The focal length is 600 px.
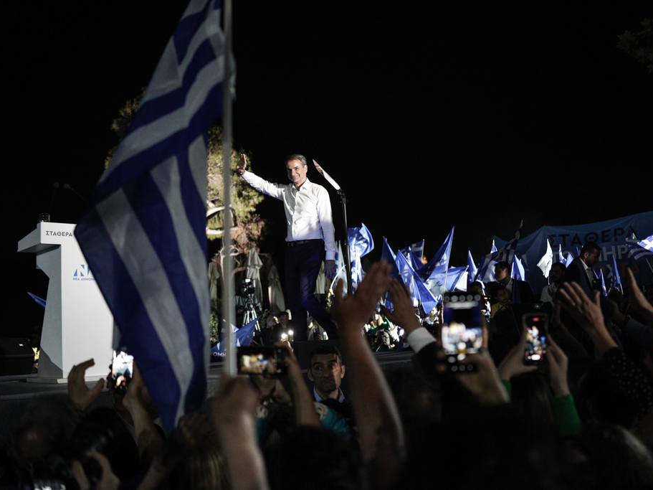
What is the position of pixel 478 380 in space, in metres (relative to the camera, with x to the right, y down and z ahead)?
(0.55, 0.49, 2.18)

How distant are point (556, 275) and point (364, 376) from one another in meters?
6.95

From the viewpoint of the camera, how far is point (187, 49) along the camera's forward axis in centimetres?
305

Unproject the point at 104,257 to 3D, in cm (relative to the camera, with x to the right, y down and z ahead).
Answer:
(-106, 6, 285)

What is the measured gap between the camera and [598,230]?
23.1m

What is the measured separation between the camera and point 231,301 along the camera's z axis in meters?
2.58

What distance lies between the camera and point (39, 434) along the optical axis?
100 inches

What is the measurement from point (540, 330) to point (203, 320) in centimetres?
159

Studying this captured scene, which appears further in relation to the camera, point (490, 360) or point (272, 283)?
point (272, 283)

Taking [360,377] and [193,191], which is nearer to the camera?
[360,377]

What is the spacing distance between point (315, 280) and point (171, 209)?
445cm

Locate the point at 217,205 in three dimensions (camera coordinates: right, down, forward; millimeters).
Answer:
(-4083, -1476, 22367)

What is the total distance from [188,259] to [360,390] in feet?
4.14

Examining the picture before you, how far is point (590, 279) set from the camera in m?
7.38

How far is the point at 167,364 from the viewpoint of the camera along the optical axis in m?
2.71

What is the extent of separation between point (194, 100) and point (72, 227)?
4663 millimetres

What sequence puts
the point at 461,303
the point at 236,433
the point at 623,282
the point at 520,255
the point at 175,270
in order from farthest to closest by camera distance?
1. the point at 520,255
2. the point at 623,282
3. the point at 175,270
4. the point at 461,303
5. the point at 236,433

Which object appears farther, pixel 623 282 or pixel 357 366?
pixel 623 282

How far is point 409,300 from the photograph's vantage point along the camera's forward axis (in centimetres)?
284

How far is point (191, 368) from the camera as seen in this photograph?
2744mm

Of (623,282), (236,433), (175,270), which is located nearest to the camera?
(236,433)

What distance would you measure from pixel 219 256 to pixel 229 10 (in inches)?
905

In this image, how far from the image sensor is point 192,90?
2.96 metres
